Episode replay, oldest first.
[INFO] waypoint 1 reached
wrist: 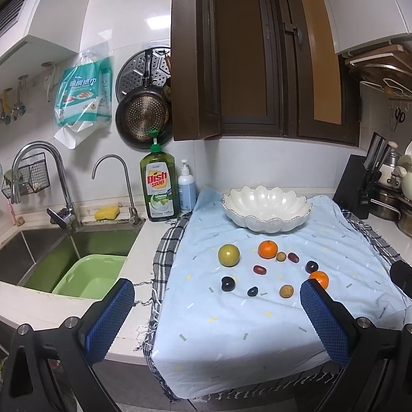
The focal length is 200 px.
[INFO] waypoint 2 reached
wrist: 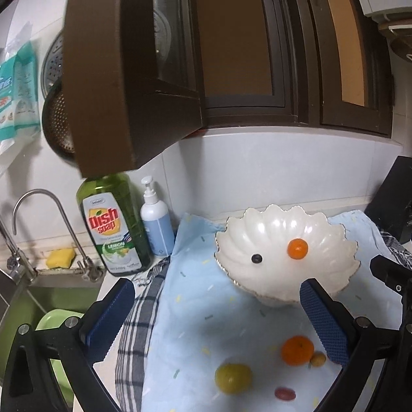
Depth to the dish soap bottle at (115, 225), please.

~33.9 cm

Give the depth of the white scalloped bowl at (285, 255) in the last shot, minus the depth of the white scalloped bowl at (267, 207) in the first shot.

-28.6 cm

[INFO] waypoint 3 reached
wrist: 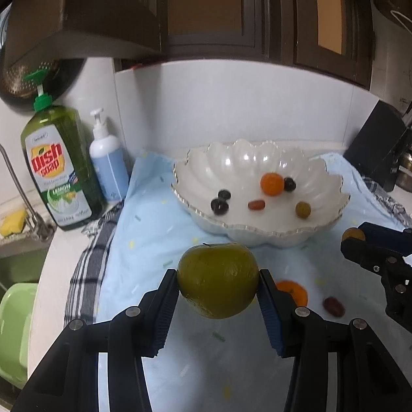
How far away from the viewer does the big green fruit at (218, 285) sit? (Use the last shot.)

~9.5 cm

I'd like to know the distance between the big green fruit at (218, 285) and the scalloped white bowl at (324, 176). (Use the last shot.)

~32.7 cm

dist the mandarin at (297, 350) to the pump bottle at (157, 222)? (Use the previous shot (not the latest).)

~33.6 cm

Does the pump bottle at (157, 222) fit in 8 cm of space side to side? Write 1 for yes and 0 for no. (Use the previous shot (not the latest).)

1

